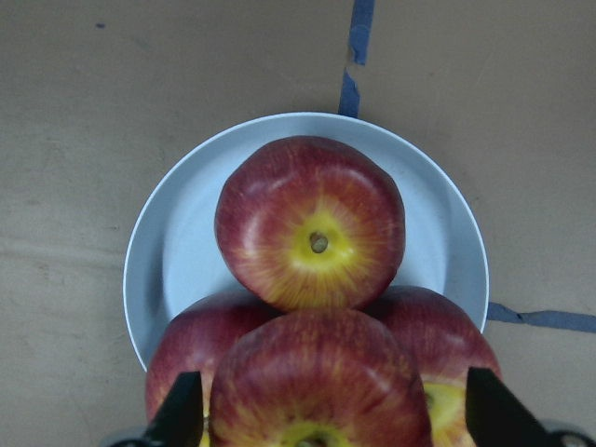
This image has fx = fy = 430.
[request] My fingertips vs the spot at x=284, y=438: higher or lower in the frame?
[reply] Higher.
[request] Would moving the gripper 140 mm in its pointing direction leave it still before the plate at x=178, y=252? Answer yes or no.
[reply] No.
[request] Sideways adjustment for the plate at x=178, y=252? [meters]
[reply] left 0.075
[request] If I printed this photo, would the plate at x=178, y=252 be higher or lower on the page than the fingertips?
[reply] Higher.
